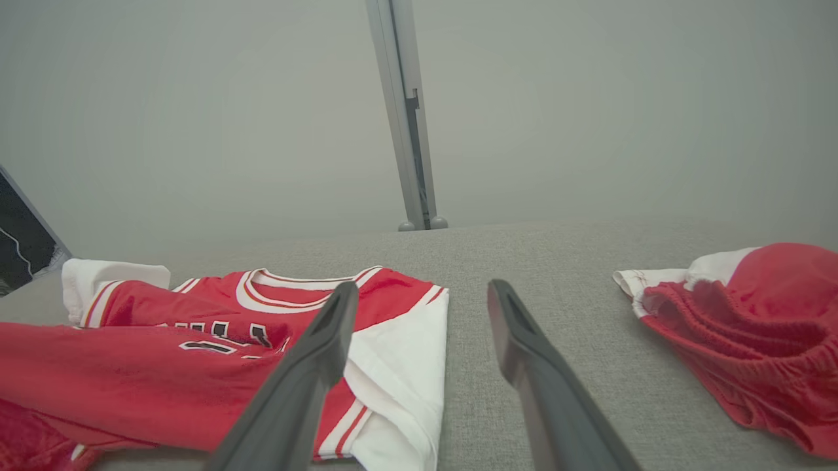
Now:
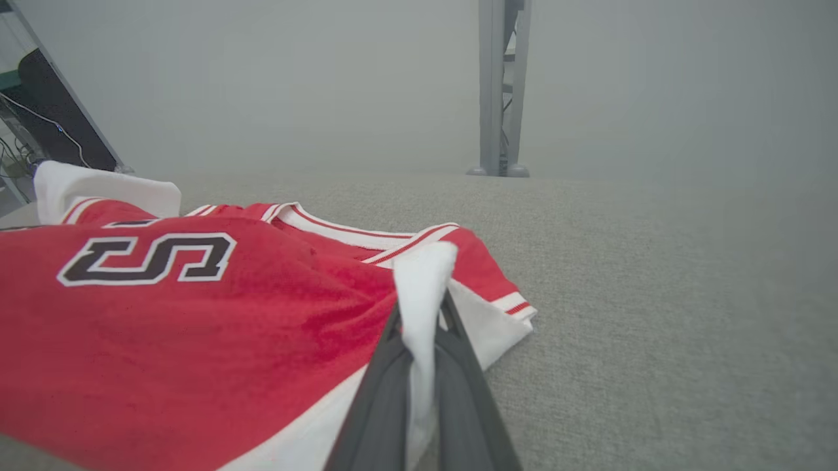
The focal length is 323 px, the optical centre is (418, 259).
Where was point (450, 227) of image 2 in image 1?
[376, 268]
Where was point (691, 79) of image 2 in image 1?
[545, 145]
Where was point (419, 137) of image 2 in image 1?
[355, 204]
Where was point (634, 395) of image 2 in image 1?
[478, 343]
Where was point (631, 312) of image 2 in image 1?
[482, 302]
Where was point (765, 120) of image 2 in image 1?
[602, 165]
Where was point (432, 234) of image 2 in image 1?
[365, 275]
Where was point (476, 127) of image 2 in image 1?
[400, 192]
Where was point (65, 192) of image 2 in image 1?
[93, 280]
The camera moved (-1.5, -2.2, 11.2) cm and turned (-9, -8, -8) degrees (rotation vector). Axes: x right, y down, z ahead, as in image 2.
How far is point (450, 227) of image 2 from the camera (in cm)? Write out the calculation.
In image 1: (376, 268)
Lens distortion: small
With the camera's turn undone = (376, 268) rotated by (9, 8, 8) degrees = (424, 214)
Shift in x = 424 - 450 = -26 px
Pixels from centre = 424 - 418 = 6 px
Depth = (focal length × move right - pixels from centre × move ahead) / shift = (323 × (-1.5) - 6 × 11.2) / (-26) = (-484.5 - 67.2) / (-26) = -551.7 / (-26) = 21.2 cm
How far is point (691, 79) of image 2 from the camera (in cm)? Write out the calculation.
In image 1: (545, 145)
Lens distortion: too large to triangulate
Depth by eye ≈ 43.1 cm
